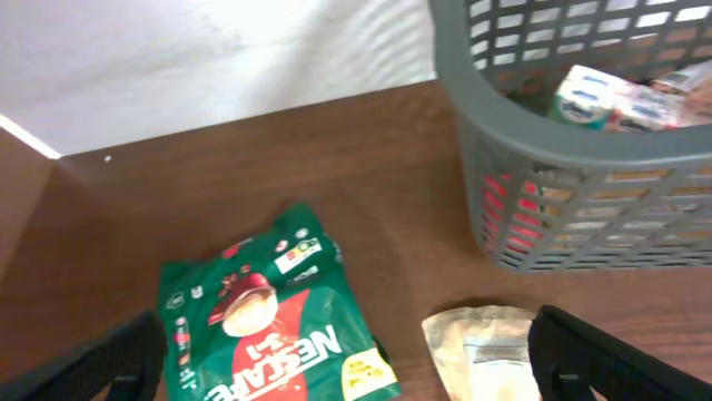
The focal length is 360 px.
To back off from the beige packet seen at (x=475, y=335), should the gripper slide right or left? Left.
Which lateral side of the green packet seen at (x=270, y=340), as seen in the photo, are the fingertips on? Right.
